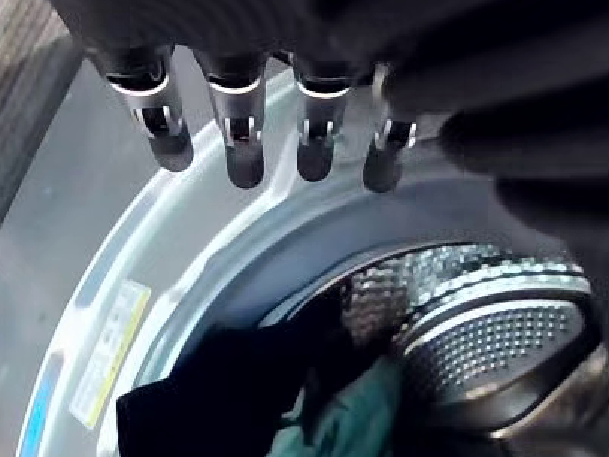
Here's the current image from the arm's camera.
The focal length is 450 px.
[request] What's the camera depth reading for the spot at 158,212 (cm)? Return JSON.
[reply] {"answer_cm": 30.3}
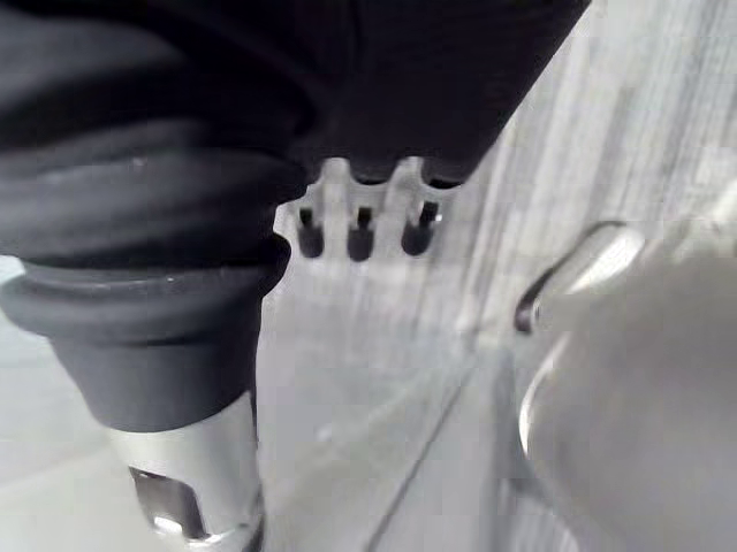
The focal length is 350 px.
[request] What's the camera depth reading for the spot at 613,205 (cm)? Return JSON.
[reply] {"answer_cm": 51.2}
